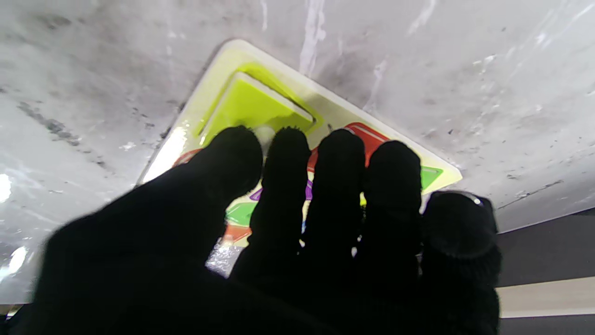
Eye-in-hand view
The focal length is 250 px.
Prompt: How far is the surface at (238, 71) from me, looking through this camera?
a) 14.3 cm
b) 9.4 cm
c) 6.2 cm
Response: b)

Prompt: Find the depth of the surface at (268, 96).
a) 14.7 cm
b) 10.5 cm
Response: b)

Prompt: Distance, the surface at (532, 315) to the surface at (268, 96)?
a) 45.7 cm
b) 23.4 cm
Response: a)

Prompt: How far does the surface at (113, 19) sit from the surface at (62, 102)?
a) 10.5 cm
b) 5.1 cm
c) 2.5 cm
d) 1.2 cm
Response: b)

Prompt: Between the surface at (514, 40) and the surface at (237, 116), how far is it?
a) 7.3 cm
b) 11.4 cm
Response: b)

